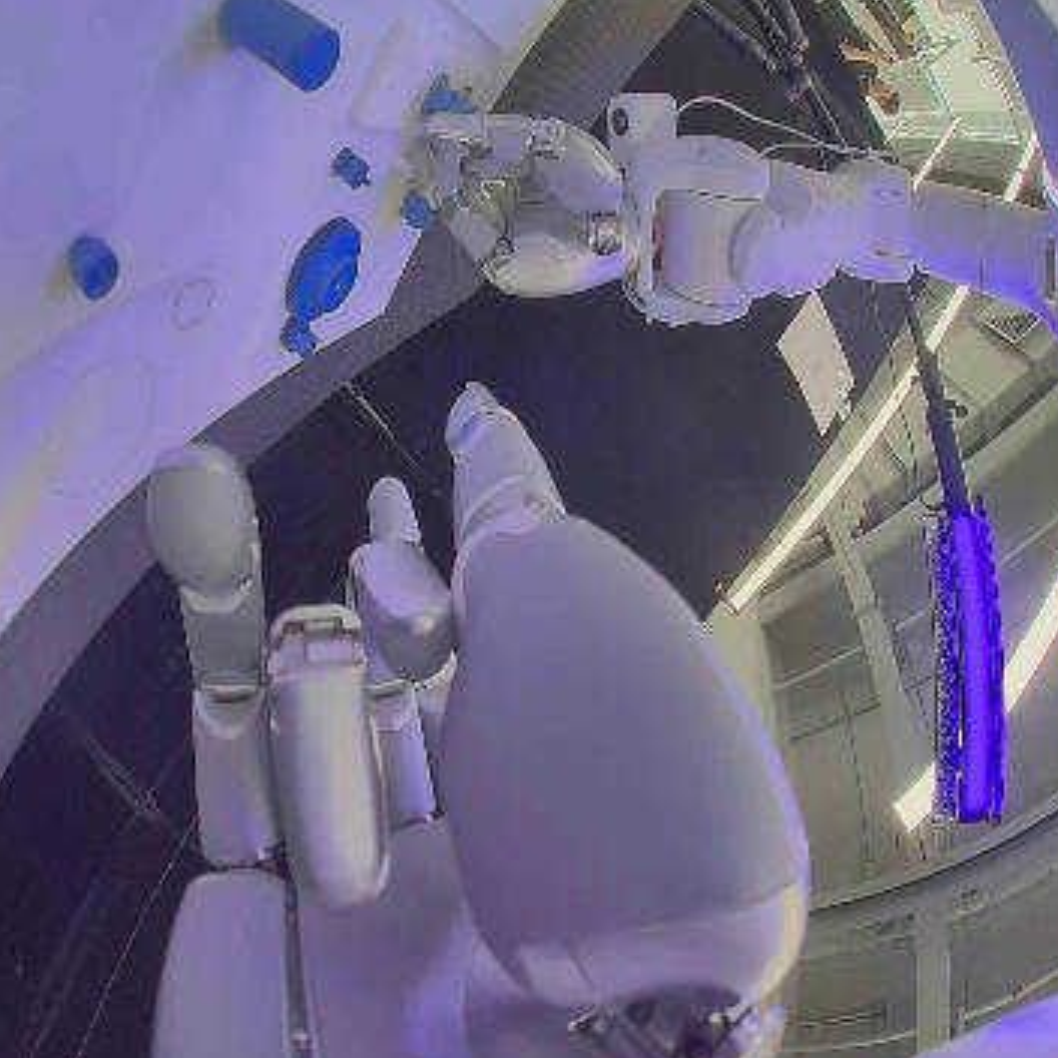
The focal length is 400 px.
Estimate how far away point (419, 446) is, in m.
1.093
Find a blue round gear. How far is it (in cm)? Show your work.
Pixel: (326, 269)
Opposite edges: (300, 320), (348, 223)
Apparent size = sqrt((348 - 300)^2 + (320 - 223)^2) = 108 px
True size: about 5.8 cm
Depth = focal length * true size / apparent size = 400 * 5.8 / 108 = 21.5 cm
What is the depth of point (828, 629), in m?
2.591
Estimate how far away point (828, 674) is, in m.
2.492
